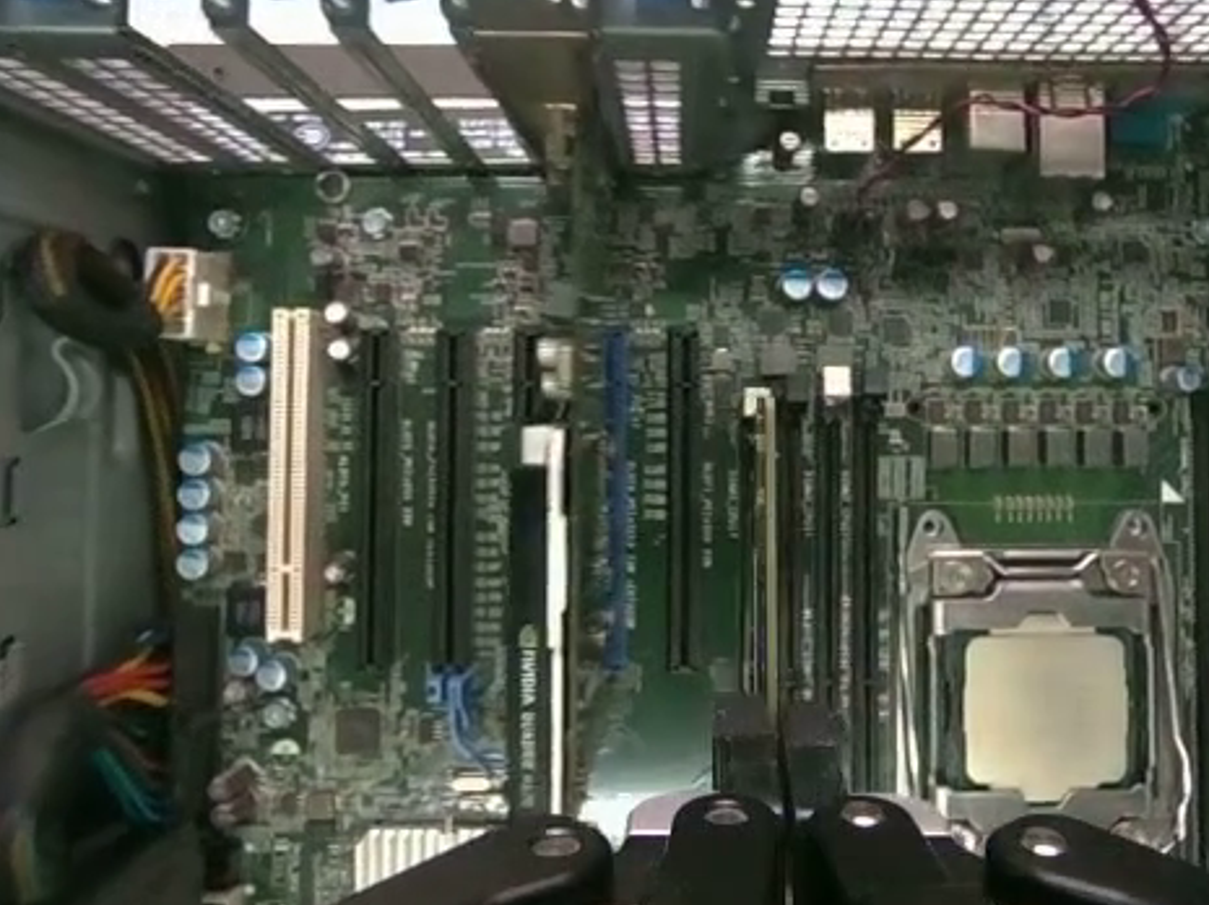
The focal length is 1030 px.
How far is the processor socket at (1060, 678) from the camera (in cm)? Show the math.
Real size ≈ 7.1 cm
Opposite edges: (913, 678), (1173, 678)
Apparent size = 1173 - 913 = 260 px
Distance from the camera = focal length · real size / apparent size = 1030 · 7.1 / 260 = 28.1 cm
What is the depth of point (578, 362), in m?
0.212
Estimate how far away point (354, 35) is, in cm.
17.8
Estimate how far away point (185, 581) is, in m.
0.270
